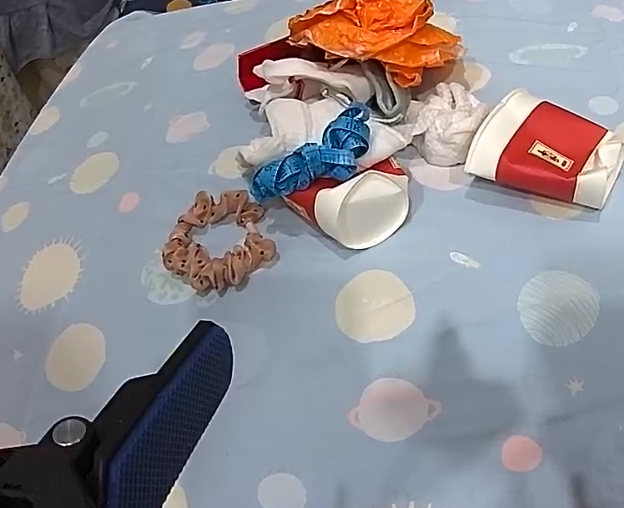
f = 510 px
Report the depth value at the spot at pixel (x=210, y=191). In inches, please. It's roughly 14.7 in from the lens.
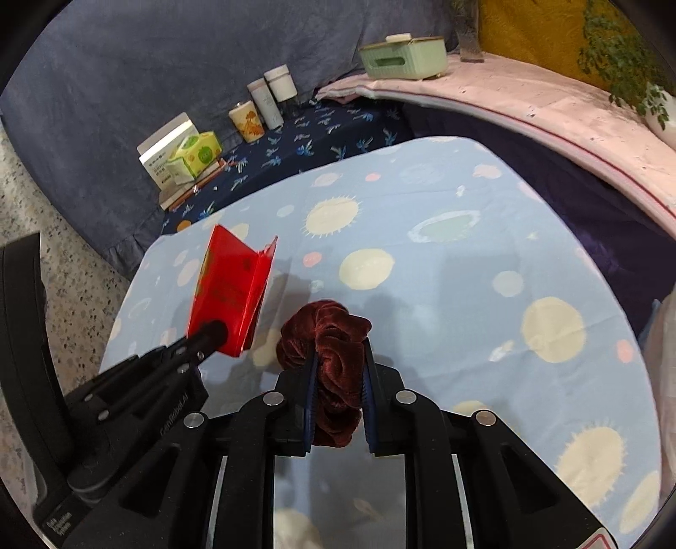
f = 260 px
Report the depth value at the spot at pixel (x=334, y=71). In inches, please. It's roughly 28.2 in from the lens.
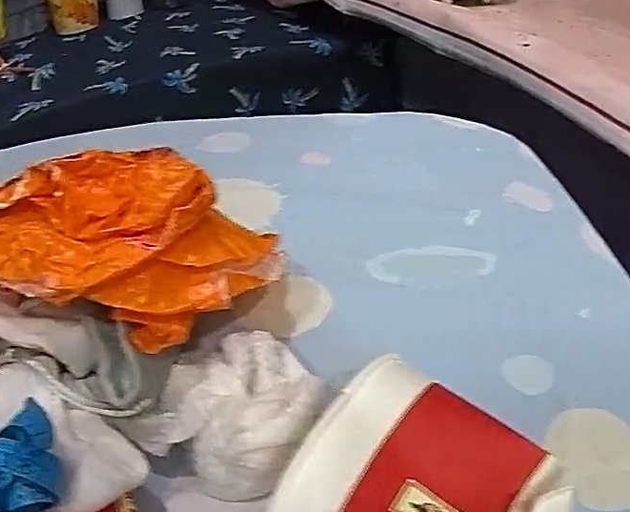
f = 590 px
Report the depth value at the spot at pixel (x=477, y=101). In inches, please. It's roughly 29.3 in from the lens.
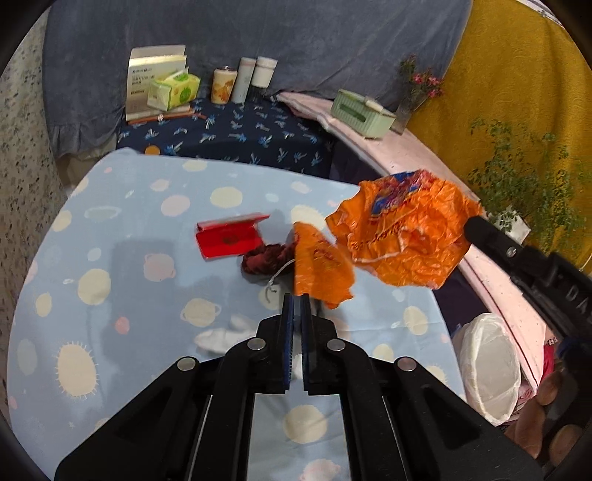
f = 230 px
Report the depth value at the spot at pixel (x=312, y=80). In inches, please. It's roughly 33.2 in from the lens.
